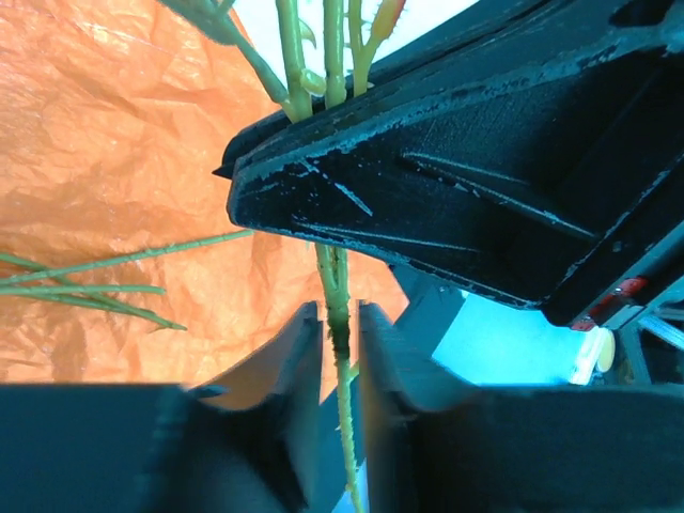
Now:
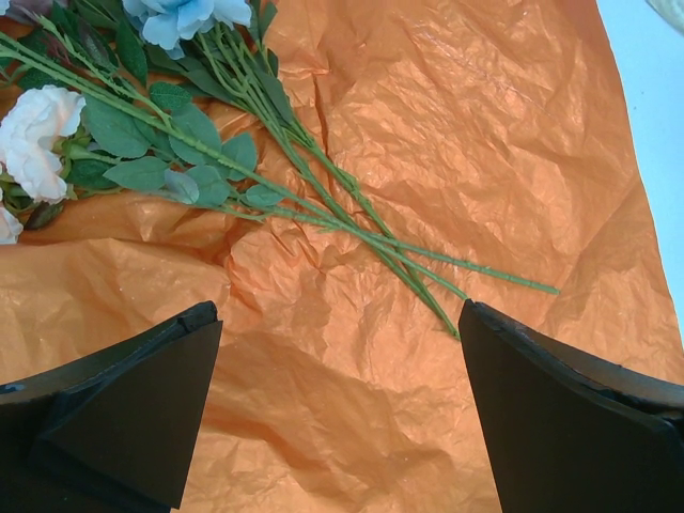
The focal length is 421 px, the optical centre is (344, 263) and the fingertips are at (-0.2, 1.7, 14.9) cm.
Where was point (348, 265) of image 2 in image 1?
out of view
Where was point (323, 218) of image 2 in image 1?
out of view
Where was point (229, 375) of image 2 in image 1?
out of view
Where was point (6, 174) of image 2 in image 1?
out of view
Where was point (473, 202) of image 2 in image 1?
[123, 179]
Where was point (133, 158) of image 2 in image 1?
out of view
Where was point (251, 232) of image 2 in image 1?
out of view
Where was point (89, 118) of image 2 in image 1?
out of view
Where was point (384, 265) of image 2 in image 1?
[46, 302]
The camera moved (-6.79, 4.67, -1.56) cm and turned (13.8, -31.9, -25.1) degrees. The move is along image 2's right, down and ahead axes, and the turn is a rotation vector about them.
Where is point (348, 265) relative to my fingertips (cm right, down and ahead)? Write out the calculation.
Match in image 1: out of view, so can't triangulate
Estimated depth ≈ 34.2 cm
Right of the camera = (x − centre x) × depth / focal length = (348 − 344) × 34.2 / 421 = 0.3 cm
Down from the camera = (y − centre y) × depth / focal length = (265 − 263) × 34.2 / 421 = 0.2 cm
Offset = (right, down, depth) − fingertips = (0.3, 0.2, 34.2) − (-0.2, 1.7, 14.9) = (0.5, -1.5, 19.3) cm
Between the fingers? no
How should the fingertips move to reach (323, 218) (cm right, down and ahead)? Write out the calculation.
Match in image 1: out of view, so can't triangulate
Estimated depth ≈ 33.5 cm
Right of the camera = (x − centre x) × depth / focal length = (323 − 344) × 33.5 / 421 = -1.7 cm
Down from the camera = (y − centre y) × depth / focal length = (218 − 263) × 33.5 / 421 = -3.6 cm
Offset = (right, down, depth) − fingertips = (-1.7, -3.6, 33.5) − (-0.2, 1.7, 14.9) = (-1.5, -5.3, 18.6) cm
Between the fingers? no
